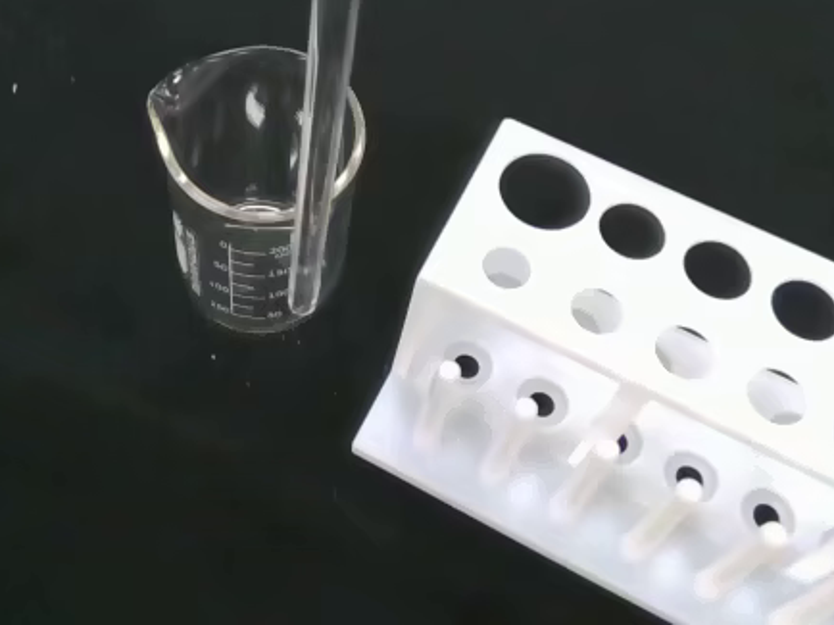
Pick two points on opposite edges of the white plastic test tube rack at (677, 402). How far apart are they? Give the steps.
Physical size ≈ 13.1 cm
Opposite edges: (614, 589), (770, 238)
Size in pixels = √((770 - 614)² + (589 - 238)²) = 384 px
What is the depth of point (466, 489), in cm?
41.5
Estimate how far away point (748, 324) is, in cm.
36.2
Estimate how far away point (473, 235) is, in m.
0.37
